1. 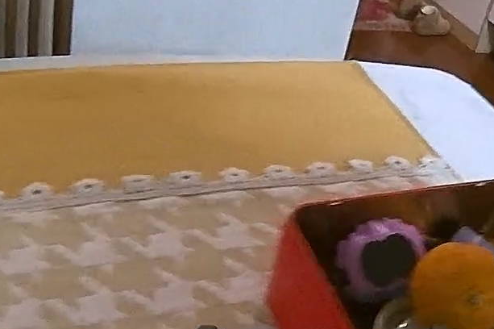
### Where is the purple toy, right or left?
right

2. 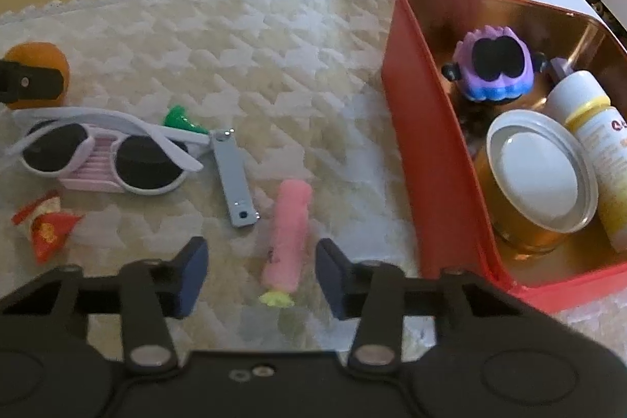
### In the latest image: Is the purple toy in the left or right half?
right

